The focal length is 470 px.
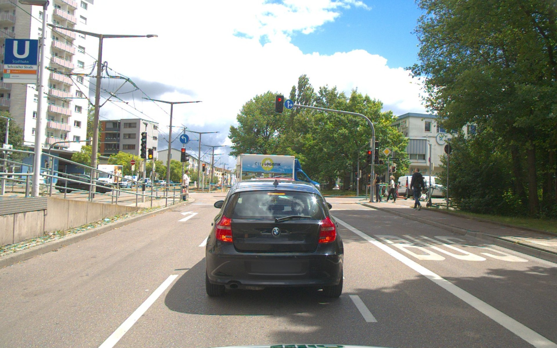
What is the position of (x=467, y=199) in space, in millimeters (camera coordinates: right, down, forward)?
(8677, 1250, 22073)

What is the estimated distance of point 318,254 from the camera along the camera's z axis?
17.4ft

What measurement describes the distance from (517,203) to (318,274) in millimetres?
17753

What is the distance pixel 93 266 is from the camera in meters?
7.65

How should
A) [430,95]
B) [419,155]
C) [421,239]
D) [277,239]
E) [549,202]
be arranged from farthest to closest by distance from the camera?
[419,155], [430,95], [549,202], [421,239], [277,239]

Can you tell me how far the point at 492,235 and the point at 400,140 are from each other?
48.3 meters

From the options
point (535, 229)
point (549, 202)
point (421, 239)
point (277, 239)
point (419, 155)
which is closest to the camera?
point (277, 239)

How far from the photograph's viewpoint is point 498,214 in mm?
18980

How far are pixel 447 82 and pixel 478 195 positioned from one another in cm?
654

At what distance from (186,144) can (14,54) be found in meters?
19.1

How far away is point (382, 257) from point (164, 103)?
47099 millimetres

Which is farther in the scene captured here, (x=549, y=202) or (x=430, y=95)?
(x=430, y=95)

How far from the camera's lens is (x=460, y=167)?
21.9 m

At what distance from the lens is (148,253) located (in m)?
8.89

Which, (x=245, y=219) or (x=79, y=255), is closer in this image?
(x=245, y=219)

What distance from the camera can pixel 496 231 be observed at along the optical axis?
42.4 ft

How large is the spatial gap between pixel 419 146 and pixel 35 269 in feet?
194

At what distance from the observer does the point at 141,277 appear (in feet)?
22.7

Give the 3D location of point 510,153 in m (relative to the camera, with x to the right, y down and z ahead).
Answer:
(10.17, -0.75, 20.97)

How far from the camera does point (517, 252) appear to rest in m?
10.0

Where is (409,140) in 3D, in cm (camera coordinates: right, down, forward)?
(1609, -372, 5976)

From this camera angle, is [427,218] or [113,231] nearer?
[113,231]

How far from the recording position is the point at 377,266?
7978 millimetres
